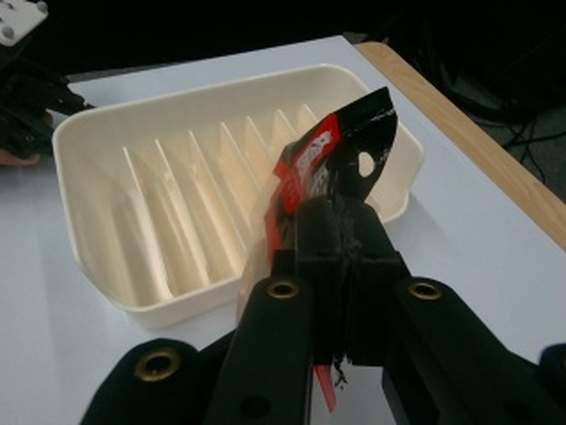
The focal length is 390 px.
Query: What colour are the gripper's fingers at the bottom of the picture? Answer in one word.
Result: Black
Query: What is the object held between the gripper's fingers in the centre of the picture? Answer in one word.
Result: Packet
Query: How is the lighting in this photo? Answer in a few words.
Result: Dim, with a dark background
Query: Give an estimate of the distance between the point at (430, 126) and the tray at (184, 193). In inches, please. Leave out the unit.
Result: 11.4
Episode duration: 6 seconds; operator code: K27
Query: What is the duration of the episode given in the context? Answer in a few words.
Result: 6 seconds
